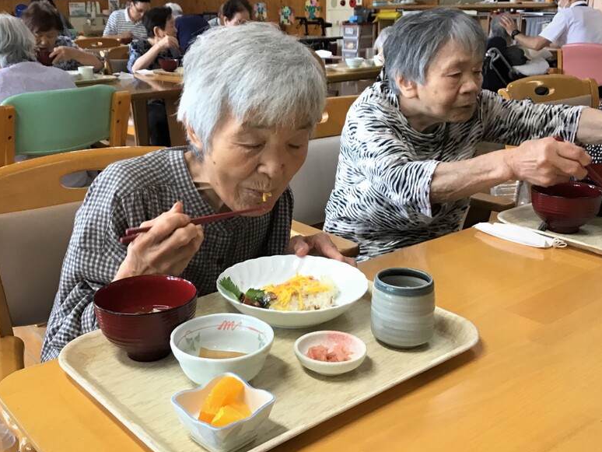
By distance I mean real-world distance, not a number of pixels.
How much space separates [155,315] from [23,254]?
0.54 metres

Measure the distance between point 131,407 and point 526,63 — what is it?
4865 millimetres

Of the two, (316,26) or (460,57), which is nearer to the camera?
(460,57)

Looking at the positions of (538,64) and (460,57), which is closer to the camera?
(460,57)

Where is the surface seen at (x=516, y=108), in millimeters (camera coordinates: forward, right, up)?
(1874, 607, 331)

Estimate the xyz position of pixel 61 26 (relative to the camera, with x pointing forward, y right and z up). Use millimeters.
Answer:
(4172, -1547, 1289)

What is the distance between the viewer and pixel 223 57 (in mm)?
1057

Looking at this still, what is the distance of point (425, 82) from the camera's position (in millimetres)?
1587

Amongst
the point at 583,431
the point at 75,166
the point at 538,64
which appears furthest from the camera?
the point at 538,64

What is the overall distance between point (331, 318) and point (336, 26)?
8.62m

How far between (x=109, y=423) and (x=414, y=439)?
0.35m

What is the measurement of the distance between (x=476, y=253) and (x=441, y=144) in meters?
0.50

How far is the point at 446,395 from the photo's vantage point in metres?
0.84

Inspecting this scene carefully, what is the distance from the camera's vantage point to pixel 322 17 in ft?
30.2

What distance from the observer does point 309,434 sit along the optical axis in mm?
757

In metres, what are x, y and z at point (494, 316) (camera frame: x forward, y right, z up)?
(1.07, 0.31, -0.14)

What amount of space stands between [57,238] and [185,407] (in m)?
0.70

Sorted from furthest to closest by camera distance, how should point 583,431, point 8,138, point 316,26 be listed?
1. point 316,26
2. point 8,138
3. point 583,431

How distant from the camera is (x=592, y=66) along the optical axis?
16.6 ft

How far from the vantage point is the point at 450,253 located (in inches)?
52.6

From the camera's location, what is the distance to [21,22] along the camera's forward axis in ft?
9.61

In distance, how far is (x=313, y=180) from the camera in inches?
78.3

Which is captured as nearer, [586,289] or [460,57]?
[586,289]
